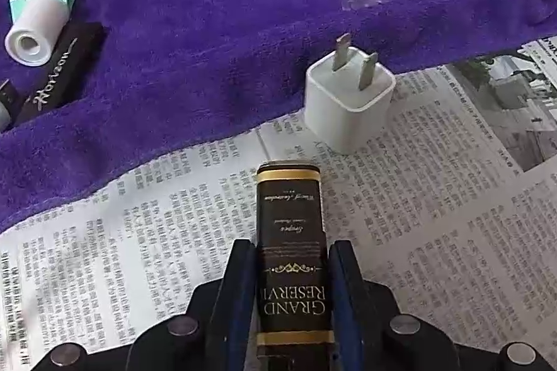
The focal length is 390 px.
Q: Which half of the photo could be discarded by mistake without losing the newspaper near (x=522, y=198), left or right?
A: Left
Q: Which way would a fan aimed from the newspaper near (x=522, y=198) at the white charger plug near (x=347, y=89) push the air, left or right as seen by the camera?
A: Left
